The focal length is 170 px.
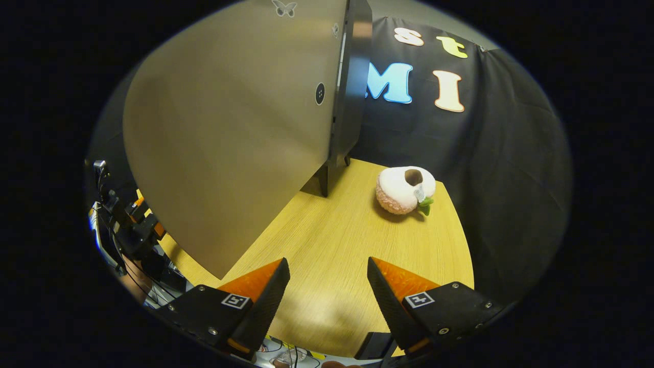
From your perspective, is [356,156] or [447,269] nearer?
[447,269]

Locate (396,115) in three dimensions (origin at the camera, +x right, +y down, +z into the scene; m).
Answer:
(0.325, -0.391, 0.650)

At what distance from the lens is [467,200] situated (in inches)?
23.47

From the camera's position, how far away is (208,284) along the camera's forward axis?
19.8 cm

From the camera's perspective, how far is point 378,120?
68.7 centimetres

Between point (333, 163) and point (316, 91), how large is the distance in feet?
0.654

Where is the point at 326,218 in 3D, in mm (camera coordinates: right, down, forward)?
(-3, 84, 387)

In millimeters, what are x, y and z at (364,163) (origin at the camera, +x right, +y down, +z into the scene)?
(159, -120, 680)

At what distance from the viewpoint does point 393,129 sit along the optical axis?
0.683 metres

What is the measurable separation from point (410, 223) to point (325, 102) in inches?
14.94

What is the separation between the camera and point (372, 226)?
1.211 feet

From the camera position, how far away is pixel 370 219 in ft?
1.280

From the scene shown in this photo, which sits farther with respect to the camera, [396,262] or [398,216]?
[398,216]

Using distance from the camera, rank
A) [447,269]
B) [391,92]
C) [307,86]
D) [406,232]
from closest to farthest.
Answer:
[307,86]
[447,269]
[406,232]
[391,92]

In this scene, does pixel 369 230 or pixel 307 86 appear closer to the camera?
pixel 307 86

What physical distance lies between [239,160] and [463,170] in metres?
0.948

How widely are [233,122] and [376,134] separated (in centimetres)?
72.6

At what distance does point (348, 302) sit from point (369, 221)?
229 mm

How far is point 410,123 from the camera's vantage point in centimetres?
64.5

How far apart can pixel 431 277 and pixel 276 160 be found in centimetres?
37.4

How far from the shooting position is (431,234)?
0.341m

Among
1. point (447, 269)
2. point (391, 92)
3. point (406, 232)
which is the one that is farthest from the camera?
point (391, 92)

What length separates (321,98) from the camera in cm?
23.7
